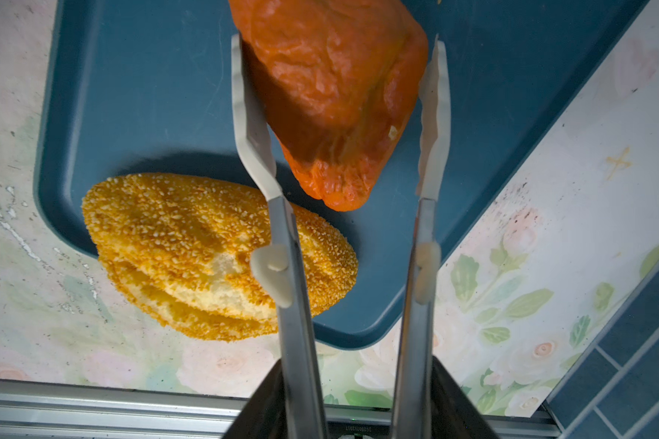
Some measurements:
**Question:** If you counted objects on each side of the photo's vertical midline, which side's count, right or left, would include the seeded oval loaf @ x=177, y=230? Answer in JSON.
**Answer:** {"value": "left"}

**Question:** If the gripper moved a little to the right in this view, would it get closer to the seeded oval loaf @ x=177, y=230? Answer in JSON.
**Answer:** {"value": "no"}

